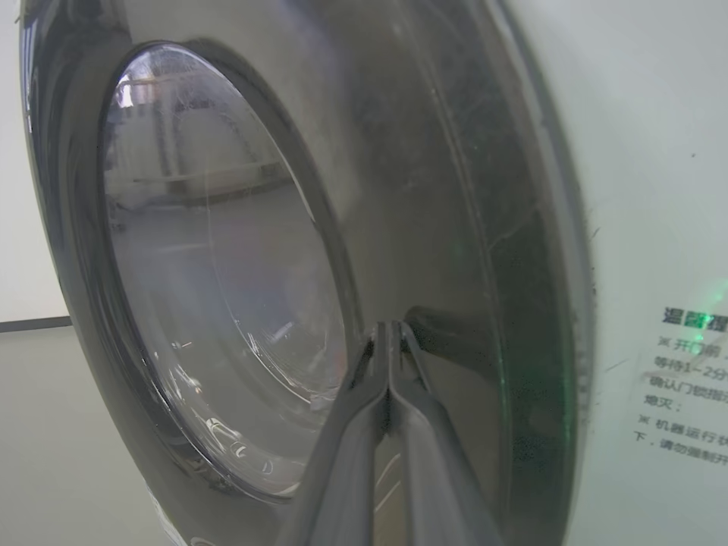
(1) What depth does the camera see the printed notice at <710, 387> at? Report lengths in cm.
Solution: Somewhere near 8.1 cm.
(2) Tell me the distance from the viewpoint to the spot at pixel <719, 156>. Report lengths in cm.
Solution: Maybe 7.1 cm.
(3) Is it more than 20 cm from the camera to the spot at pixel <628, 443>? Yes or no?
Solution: no
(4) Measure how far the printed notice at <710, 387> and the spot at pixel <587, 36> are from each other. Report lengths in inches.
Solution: Around 3.3 in, point to point.
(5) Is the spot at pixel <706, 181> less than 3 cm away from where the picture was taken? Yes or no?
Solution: no
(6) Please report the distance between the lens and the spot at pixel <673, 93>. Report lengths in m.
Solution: Approximately 0.073 m.
